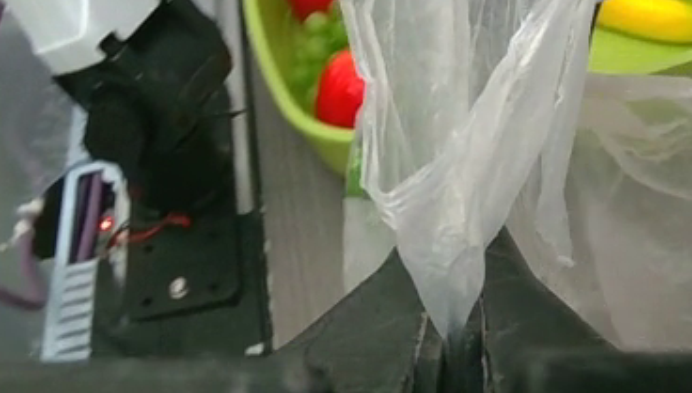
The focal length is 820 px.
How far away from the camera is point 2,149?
64.2 centimetres

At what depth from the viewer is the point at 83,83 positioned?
46.1 cm

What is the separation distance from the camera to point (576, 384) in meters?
0.033

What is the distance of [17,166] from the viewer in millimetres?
627

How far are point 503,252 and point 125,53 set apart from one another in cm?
37.4

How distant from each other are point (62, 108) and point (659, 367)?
673 mm

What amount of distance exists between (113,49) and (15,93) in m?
0.268

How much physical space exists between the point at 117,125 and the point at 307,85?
16.2cm

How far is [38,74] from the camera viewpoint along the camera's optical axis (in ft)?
2.275

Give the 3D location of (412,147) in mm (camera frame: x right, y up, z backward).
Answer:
(9, 6, -104)

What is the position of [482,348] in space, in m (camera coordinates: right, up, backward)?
(0.014, -0.016, -0.084)

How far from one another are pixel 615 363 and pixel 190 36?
466 millimetres

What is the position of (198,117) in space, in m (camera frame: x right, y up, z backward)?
(-0.084, 0.047, -0.491)

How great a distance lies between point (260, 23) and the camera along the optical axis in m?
0.567

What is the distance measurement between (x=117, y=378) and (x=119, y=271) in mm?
527

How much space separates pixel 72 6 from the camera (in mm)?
434

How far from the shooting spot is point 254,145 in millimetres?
606

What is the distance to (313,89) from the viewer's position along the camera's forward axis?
0.593m
